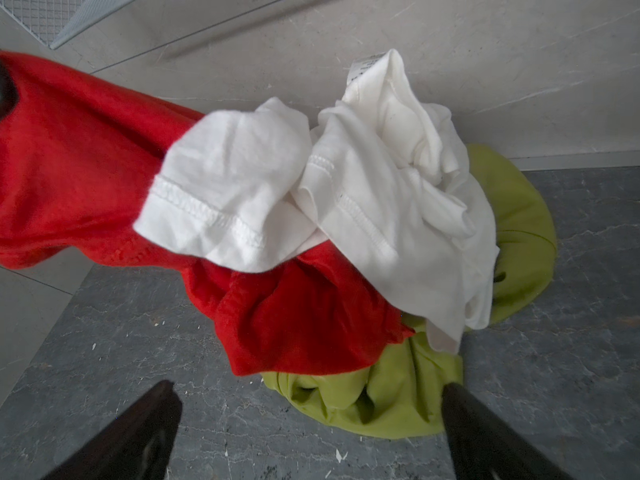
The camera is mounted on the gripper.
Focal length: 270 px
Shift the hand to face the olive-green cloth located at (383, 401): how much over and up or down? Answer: Right: 6.5 centimetres, down: 13.3 centimetres.
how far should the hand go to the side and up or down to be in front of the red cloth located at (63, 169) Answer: Left: 10.4 centimetres, up: 6.1 centimetres.
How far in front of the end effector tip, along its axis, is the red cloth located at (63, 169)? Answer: 5.5 centimetres.
